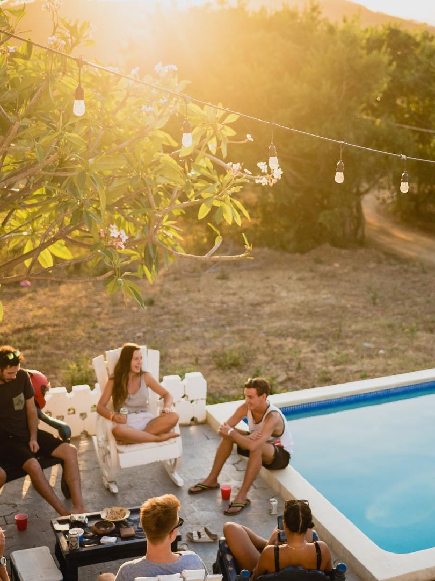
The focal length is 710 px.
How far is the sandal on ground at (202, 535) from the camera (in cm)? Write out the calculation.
Opposite edges: (186, 537), (217, 534)
True size ~ 21.9 cm
Apparent size = sqrt((217 - 186)**2 + (537 - 534)**2) = 31 px
Distance = focal length * true size / apparent size = 710 * 21.9 / 31 = 501.6 cm
